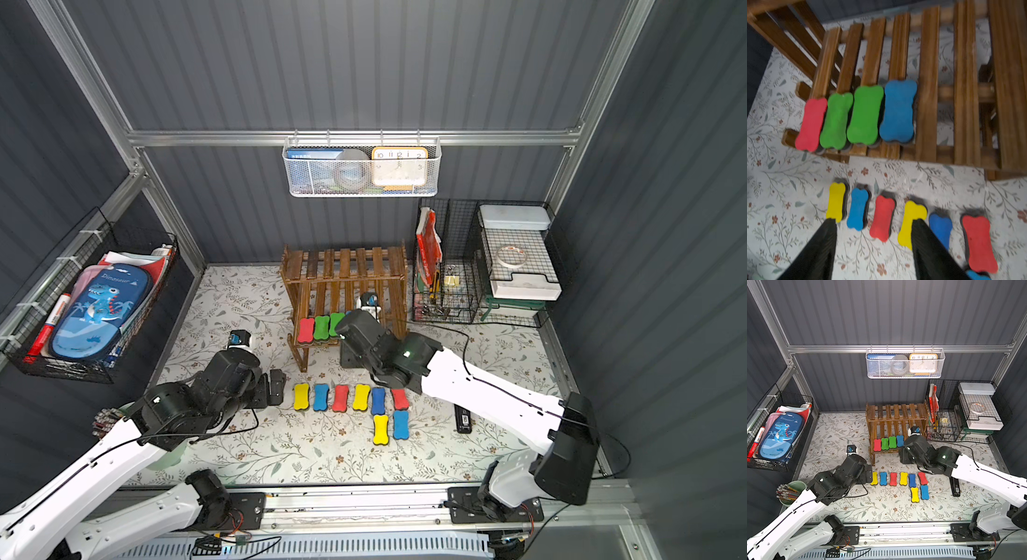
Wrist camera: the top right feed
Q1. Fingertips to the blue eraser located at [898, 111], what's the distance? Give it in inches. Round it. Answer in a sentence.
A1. Measured from the fingertips, the blue eraser located at [898, 111] is 5 inches away.

